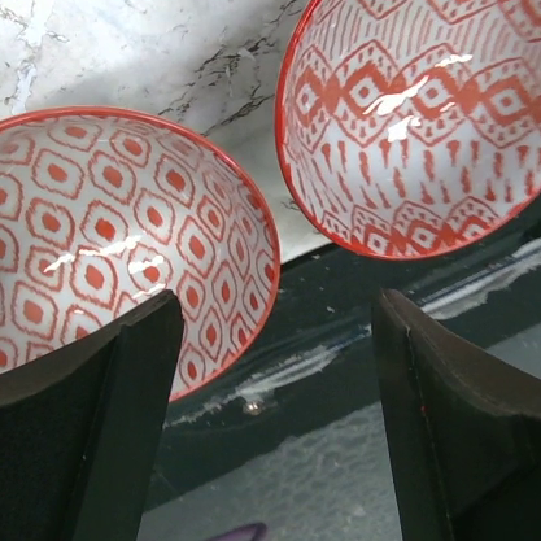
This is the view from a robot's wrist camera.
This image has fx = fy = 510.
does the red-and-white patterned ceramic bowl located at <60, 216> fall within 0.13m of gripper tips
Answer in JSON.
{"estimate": true}
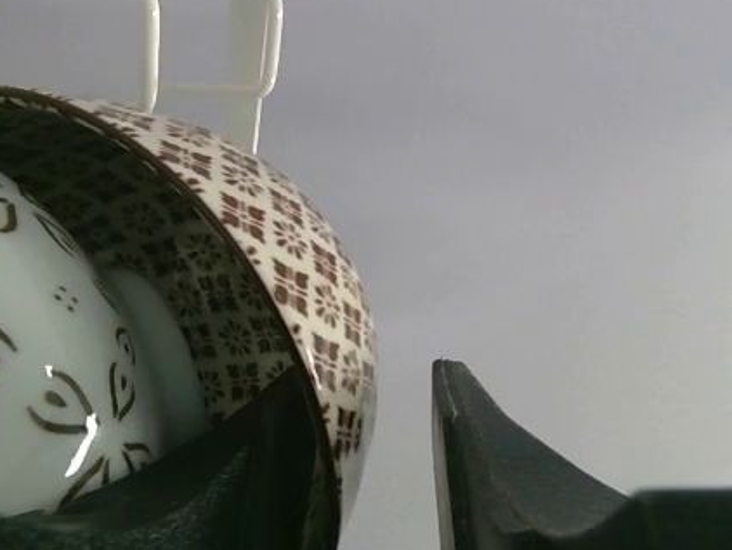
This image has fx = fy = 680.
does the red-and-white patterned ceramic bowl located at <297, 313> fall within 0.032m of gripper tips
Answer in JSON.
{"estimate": false}
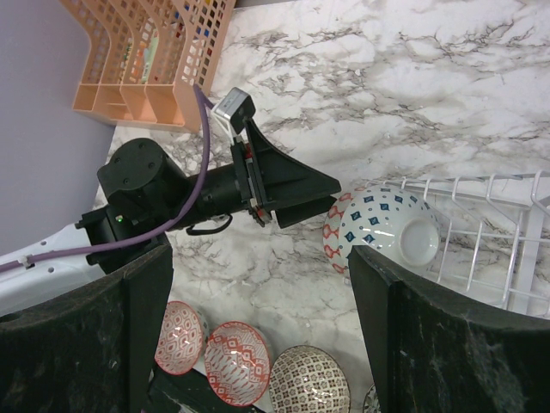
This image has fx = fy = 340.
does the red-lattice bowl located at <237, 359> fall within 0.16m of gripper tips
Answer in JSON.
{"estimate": false}
